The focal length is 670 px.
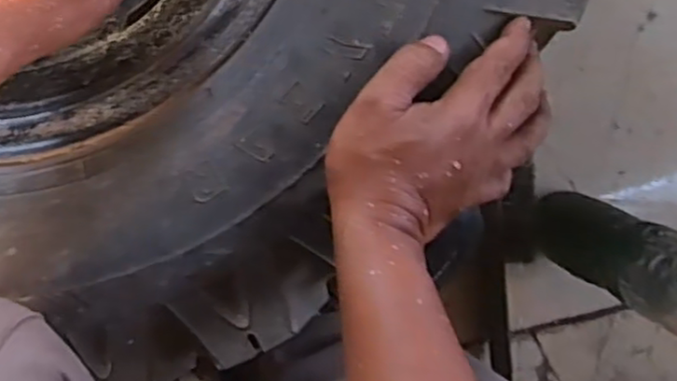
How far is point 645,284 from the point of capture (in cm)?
52.7

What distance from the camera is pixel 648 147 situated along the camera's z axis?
67.6 centimetres

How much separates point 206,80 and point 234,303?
0.455 ft

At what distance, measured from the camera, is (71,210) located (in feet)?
1.250

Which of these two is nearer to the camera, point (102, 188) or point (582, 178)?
point (102, 188)

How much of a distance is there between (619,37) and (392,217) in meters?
0.386

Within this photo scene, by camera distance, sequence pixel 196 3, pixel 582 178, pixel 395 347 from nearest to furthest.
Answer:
pixel 395 347 < pixel 196 3 < pixel 582 178

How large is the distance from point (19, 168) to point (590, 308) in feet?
1.808

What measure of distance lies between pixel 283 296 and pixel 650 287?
0.259 meters

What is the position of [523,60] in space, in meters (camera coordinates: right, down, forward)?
(0.101, -0.075, 0.412)

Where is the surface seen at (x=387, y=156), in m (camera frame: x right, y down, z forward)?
(0.023, -0.019, 0.367)

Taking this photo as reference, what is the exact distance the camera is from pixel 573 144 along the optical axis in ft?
2.222

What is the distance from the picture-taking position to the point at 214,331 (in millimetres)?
418

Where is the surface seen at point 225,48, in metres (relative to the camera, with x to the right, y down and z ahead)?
(-0.070, -0.087, 0.402)

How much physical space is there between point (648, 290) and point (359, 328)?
263 millimetres

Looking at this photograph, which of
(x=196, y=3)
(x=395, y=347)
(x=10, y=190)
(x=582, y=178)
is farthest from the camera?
(x=582, y=178)

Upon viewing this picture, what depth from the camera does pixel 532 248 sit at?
642mm

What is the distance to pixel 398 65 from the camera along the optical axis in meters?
0.370

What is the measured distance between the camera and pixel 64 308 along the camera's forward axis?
0.380m

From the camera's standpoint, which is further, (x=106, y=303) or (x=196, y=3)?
(x=196, y=3)

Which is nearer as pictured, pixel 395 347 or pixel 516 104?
pixel 395 347

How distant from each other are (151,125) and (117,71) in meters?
0.060

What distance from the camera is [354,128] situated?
0.371 m
